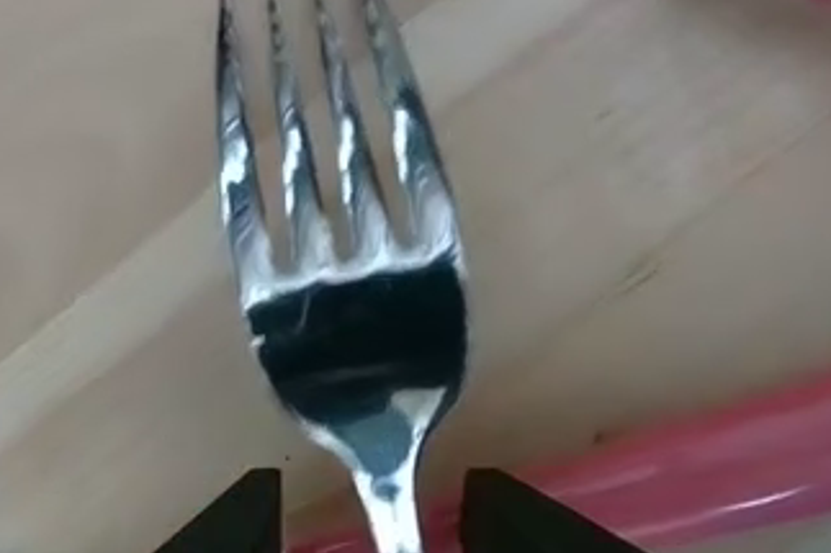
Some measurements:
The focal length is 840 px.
Question: How far apart sideways are the gripper tips and the pink handle @ x=698, y=474, and in what direction?
Answer: 4.5cm right

Question: How far into the scene is the pink handle @ x=698, y=474, counting from the camera?
Answer: 11.3cm

Question: How far is the silver fork @ x=338, y=271 from where the picture was taken?
Answer: 9.4cm

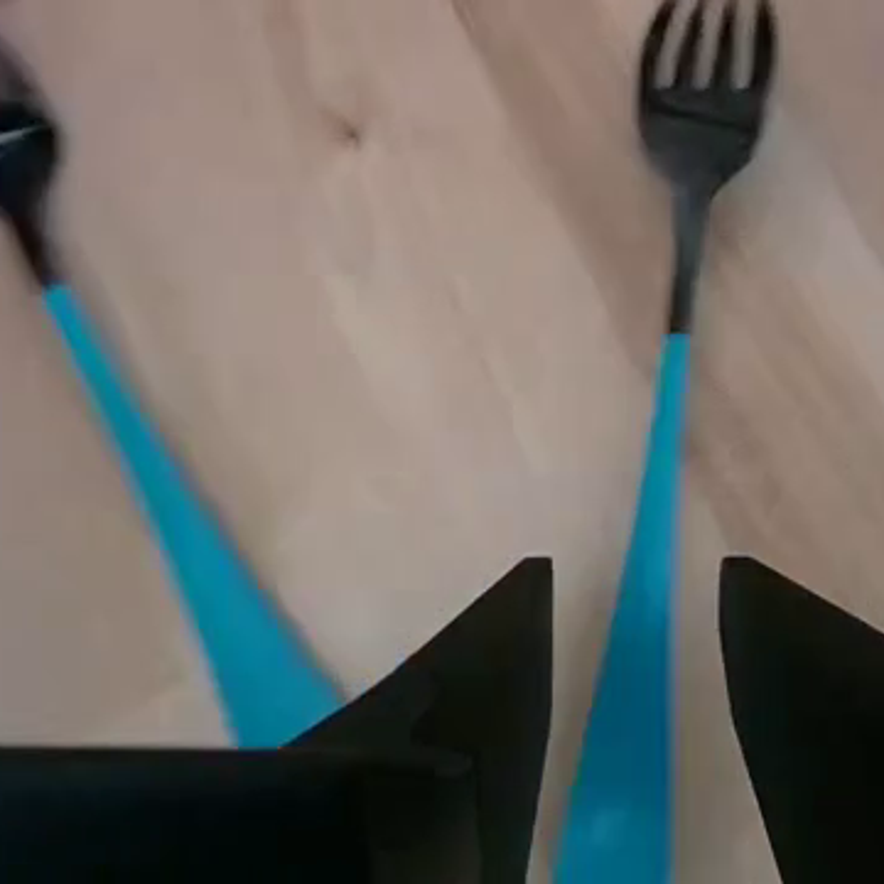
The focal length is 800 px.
Question: How far apart sideways are the gripper tips and the blue-handled metal fork @ x=671, y=374, and in what direction?
Answer: 0.9cm right

Question: How far into the scene is the blue-handled metal fork @ x=671, y=374, counting from the camera?
Answer: 13.6cm

